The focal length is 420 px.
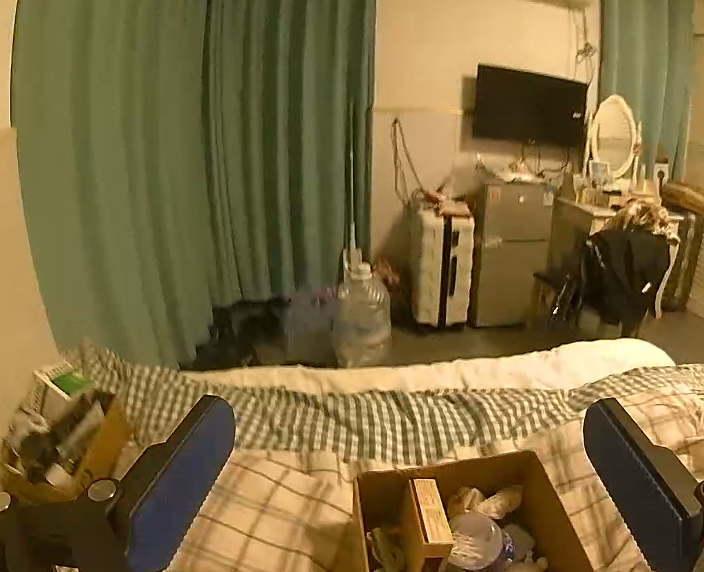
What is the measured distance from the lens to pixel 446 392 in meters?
0.788

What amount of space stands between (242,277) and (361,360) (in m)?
0.980

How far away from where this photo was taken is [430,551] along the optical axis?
338 mm

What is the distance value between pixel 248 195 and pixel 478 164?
130.2cm

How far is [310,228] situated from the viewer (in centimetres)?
240.6

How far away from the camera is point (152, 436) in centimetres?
62.3

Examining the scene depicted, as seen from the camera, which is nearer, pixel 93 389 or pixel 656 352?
pixel 93 389

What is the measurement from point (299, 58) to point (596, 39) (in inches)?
72.91

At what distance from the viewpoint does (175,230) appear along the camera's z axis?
1768 millimetres

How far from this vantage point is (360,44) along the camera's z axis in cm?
203.9

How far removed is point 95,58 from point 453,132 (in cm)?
186.6

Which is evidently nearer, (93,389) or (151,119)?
(93,389)

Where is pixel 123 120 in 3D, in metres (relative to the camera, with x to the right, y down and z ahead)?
(-0.786, -0.540, 1.200)

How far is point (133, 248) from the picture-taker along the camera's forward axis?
1352mm

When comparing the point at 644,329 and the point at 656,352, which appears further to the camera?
the point at 644,329

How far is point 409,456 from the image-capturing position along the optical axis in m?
0.577

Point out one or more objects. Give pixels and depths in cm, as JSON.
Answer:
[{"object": "cardboard box", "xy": [552, 524], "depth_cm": 38.0}]

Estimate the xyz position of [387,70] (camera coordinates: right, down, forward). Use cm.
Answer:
(16.9, -118.3, 211.2)
